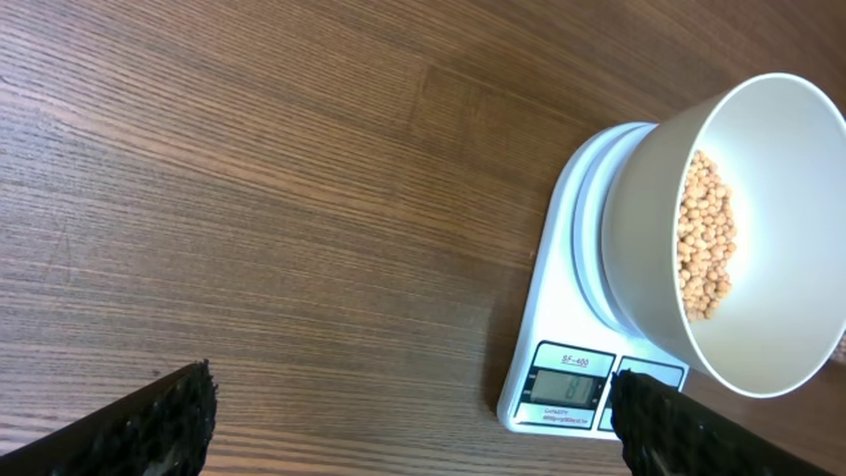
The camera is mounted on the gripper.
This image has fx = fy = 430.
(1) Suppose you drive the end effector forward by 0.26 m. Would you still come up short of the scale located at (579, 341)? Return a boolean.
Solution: False
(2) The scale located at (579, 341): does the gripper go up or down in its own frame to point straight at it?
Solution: Down.
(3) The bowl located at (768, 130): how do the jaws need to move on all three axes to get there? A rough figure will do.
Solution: Right by 0.21 m; up by 0.02 m; forward by 0.19 m.
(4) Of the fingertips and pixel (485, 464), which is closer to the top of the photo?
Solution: The fingertips.
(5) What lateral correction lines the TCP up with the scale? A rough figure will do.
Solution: Right by 0.10 m.
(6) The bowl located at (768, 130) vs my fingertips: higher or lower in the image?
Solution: Higher.
